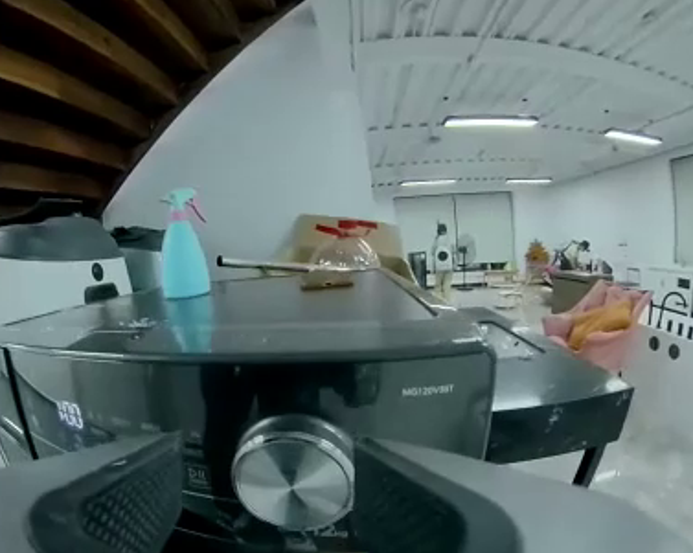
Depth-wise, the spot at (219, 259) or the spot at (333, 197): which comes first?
spot at (219, 259)
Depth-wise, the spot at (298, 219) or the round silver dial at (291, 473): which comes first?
round silver dial at (291, 473)
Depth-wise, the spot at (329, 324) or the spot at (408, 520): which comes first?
spot at (408, 520)
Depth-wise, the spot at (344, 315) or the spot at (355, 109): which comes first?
spot at (344, 315)
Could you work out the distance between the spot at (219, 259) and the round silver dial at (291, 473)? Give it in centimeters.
78.4
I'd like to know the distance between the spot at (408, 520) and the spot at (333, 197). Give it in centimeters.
176.4
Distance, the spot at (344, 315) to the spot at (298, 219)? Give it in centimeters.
152.2
